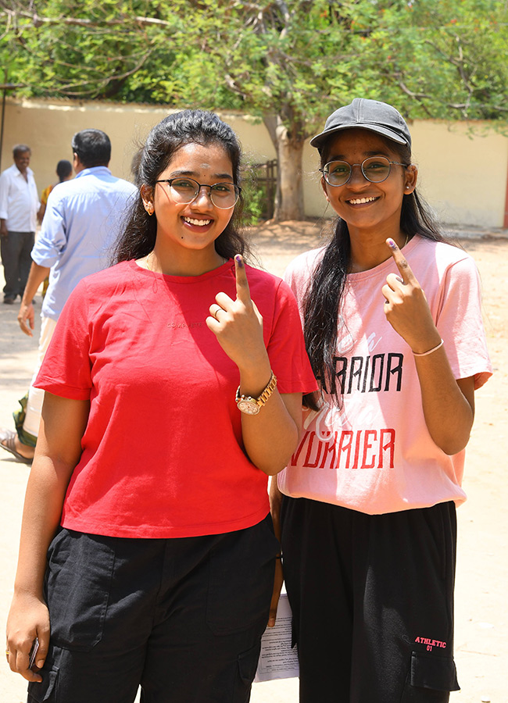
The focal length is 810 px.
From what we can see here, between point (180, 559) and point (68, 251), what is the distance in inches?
141

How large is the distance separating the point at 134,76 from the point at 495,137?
8.40 meters

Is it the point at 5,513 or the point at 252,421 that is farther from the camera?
the point at 5,513

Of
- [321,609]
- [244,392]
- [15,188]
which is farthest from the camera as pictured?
[15,188]

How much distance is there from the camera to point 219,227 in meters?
1.84

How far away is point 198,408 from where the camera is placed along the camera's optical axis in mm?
1691

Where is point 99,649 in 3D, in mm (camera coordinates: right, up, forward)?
(-319, -617, 1672)

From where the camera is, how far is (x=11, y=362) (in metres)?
7.66

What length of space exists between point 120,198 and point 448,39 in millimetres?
14905

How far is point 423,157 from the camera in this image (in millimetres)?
18922

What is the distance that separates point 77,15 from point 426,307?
1786 cm

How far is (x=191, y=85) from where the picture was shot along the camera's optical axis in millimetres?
15141

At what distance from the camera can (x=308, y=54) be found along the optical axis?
15.3m

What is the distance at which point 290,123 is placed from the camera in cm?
1683

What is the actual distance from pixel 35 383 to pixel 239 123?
18559 millimetres

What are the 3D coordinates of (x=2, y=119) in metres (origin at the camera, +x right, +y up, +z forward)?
(-6.33, 5.84, 20.36)

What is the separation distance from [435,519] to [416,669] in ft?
1.11

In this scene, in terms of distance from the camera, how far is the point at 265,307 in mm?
1810

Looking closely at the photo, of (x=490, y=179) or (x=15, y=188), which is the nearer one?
(x=15, y=188)

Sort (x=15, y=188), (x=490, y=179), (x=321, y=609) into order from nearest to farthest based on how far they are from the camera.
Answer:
(x=321, y=609)
(x=15, y=188)
(x=490, y=179)

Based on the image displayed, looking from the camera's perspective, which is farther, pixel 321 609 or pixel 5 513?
pixel 5 513

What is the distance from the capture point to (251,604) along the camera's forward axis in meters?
1.76

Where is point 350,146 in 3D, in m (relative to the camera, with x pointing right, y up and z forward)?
(0.24, 0.50, 1.98)
